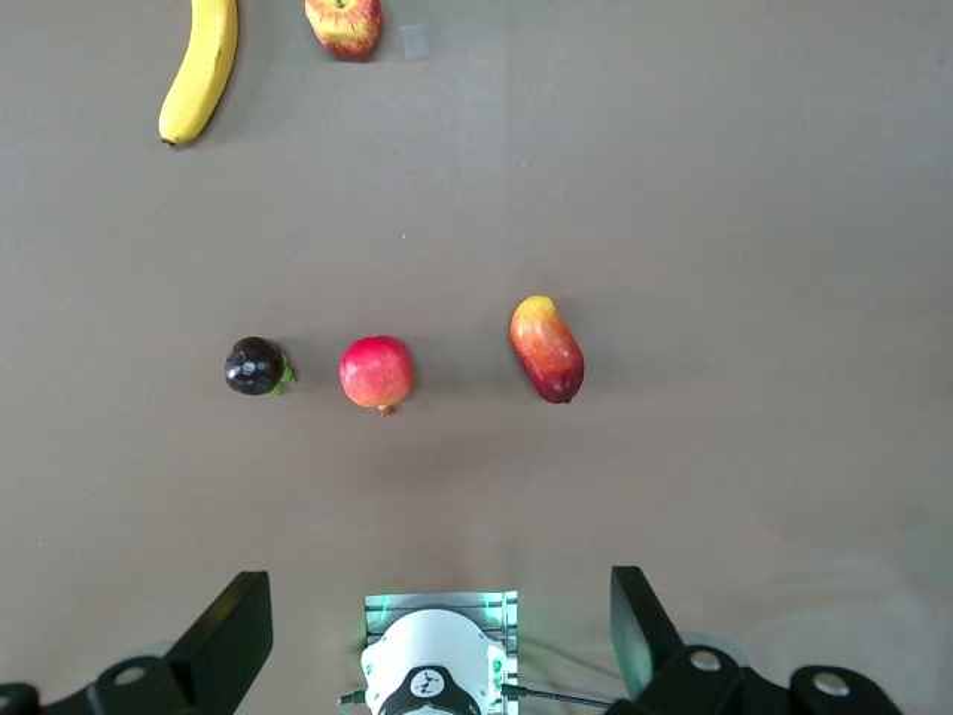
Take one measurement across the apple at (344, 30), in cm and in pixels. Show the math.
True size ≈ 6.1 cm
Opposite edges: (313, 30), (381, 30)
Apparent size = 381 − 313 = 68 px
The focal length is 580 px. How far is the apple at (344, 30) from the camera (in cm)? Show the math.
Distance = focal length × true size / apparent size = 580 × 6.1 / 68 = 52.0 cm
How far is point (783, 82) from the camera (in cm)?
59.0
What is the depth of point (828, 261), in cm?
64.1
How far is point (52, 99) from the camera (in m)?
0.570
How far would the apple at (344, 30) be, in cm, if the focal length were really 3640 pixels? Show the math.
Distance = focal length × true size / apparent size = 3640 × 6.1 / 68 = 326.5 cm
